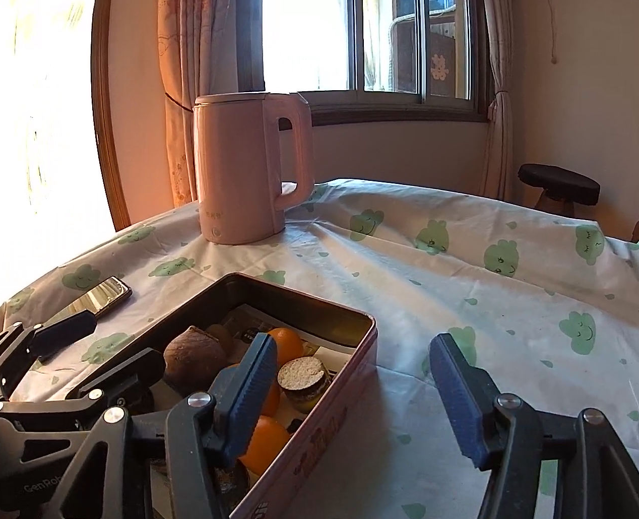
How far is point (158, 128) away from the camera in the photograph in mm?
876

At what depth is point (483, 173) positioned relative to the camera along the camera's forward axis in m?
2.038

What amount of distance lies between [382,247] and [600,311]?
280 millimetres

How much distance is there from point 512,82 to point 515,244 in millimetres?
2388

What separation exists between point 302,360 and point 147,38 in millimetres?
1102

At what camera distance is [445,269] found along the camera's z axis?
331 mm

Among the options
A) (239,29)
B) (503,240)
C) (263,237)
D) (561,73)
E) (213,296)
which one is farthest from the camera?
(561,73)

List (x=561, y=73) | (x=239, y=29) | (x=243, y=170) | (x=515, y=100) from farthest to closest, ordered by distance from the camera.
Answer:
(x=515, y=100) → (x=561, y=73) → (x=239, y=29) → (x=243, y=170)

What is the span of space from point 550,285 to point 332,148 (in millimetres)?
1174

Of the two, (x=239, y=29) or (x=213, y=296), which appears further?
(x=239, y=29)

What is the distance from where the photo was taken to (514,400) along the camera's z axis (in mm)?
67

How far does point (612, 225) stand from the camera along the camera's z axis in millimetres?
1480

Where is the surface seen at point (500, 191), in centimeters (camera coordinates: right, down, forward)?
(133.4, -51.4, 198.0)

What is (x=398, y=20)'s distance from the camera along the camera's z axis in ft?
4.375

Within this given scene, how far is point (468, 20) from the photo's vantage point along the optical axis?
4.957ft

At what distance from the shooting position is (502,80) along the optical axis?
5.338 ft

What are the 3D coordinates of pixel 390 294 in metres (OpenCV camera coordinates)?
(0.071, 0.035, 0.305)

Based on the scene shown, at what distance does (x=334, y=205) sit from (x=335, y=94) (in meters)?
1.059

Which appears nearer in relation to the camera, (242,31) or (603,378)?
(603,378)

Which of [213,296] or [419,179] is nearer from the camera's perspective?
[213,296]

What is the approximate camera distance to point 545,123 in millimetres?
1709

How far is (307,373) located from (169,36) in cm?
104.3

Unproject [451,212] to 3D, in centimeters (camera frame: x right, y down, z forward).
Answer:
(16.9, -6.1, 37.1)
